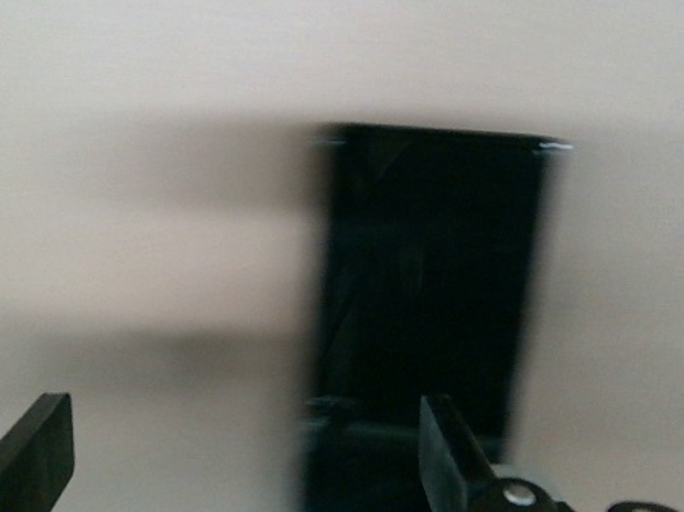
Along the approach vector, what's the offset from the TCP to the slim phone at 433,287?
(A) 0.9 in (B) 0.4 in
A
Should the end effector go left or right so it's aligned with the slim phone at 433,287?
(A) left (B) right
B
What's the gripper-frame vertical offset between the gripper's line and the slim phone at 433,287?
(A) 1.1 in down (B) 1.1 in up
B
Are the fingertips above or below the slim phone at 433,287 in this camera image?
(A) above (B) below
B
